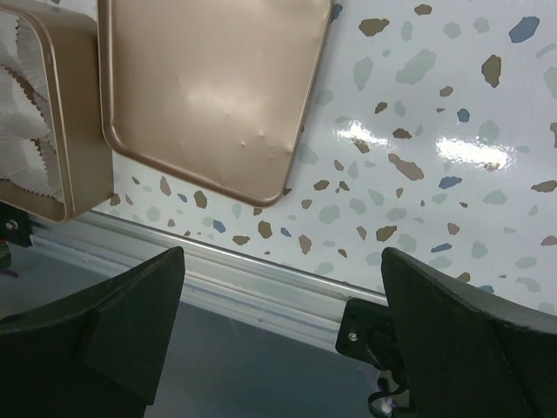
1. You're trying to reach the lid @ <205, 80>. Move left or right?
left
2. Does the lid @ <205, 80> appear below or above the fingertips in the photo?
above
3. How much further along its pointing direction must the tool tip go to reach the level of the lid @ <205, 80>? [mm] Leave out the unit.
181
